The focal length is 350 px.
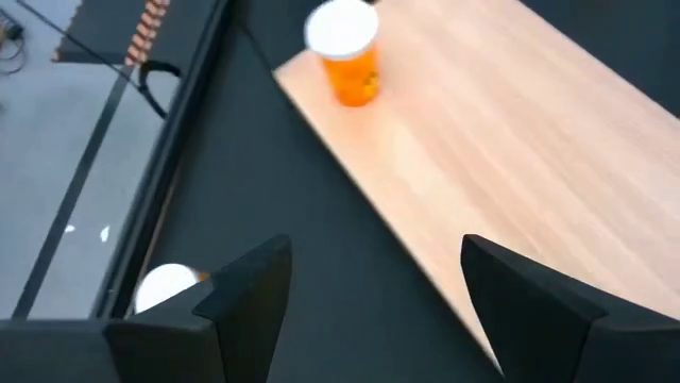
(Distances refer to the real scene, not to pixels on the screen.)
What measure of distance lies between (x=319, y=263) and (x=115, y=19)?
2.004 metres

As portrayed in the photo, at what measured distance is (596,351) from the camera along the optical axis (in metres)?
0.055

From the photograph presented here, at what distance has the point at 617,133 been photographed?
0.760 feet

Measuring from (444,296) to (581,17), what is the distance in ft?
0.966

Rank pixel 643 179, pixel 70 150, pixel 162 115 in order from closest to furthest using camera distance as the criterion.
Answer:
pixel 643 179 → pixel 162 115 → pixel 70 150

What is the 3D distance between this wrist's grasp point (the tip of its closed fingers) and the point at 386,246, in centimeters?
17.6

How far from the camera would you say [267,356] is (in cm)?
8.5

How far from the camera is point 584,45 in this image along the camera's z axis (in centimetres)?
30.7

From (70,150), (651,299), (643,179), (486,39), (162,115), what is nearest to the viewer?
(651,299)

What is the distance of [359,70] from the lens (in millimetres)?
238

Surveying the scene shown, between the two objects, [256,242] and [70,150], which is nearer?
[256,242]

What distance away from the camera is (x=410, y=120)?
0.263 m

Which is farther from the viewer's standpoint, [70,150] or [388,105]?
[70,150]

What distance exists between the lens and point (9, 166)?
152.3 cm

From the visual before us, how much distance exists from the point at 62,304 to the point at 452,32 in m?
1.607

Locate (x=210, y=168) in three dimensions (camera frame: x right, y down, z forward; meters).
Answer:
(-0.128, -0.026, 0.335)

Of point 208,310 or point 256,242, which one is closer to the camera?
point 208,310

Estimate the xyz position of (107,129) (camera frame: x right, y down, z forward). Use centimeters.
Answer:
(-102.4, -28.8, 148.6)

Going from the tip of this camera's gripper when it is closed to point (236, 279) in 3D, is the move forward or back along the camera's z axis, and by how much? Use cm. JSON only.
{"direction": "back", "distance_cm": 3.4}

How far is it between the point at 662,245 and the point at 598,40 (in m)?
0.199

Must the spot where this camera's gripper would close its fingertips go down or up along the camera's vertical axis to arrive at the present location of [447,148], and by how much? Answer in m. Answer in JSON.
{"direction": "up", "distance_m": 0.053}

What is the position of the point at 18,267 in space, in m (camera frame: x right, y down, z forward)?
(-1.293, 0.287, 1.359)

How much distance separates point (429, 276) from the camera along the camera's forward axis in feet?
0.743

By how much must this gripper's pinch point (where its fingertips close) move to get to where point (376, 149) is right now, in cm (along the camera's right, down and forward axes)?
(1.5, -5.4, 15.1)

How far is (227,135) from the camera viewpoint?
34.4 centimetres

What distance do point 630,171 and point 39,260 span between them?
5.940 feet

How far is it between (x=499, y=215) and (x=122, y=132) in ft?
5.396
